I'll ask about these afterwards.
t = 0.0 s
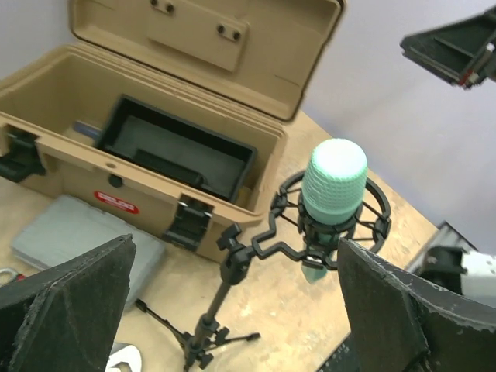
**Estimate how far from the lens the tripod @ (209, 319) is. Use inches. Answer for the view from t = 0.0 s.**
14.1 inches.

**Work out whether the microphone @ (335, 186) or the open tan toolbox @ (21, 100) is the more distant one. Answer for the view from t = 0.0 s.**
The open tan toolbox.

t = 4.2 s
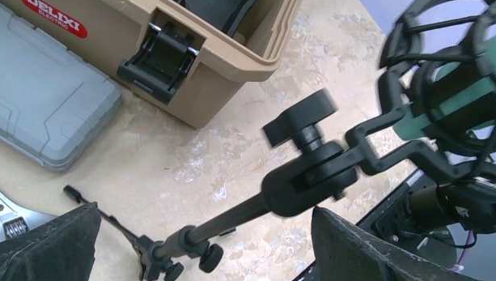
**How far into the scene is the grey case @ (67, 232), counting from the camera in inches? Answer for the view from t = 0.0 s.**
20.0 inches.

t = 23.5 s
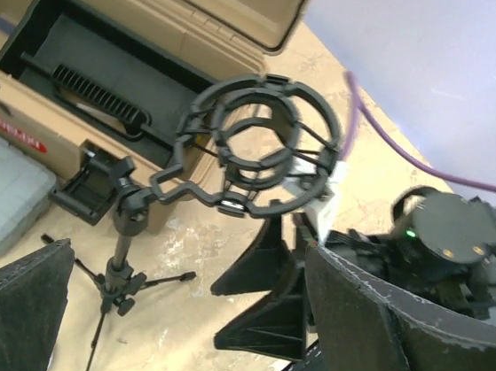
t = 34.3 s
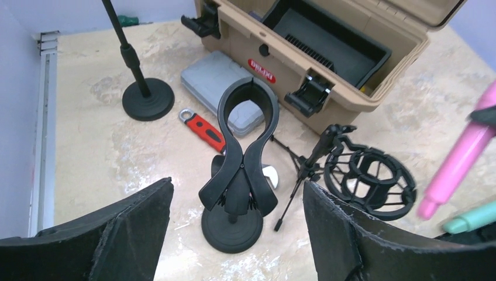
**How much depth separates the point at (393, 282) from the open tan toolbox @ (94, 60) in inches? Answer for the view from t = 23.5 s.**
7.5 inches.

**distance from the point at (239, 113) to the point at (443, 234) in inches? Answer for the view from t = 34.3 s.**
17.9 inches.

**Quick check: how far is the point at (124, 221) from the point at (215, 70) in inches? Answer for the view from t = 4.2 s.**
7.5 inches.

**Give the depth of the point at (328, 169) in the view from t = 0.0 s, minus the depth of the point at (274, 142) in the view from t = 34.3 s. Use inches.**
-12.5 inches.

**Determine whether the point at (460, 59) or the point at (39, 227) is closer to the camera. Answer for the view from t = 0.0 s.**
The point at (460, 59).

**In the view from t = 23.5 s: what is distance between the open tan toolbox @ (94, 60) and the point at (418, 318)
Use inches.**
21.9 inches.

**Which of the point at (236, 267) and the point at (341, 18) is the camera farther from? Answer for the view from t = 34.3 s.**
The point at (341, 18).

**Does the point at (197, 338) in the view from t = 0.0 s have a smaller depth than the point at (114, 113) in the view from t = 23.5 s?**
Yep.

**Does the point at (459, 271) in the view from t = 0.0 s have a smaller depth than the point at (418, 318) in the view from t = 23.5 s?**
Nope.

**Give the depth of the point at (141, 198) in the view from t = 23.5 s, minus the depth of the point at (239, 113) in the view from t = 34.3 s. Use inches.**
-11.1 inches.

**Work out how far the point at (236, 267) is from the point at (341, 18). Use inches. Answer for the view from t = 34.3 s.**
21.5 inches.

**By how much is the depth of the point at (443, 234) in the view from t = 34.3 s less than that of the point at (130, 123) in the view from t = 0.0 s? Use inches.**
7.3 inches.

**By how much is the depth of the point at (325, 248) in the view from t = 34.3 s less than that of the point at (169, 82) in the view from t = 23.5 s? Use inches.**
17.5 inches.

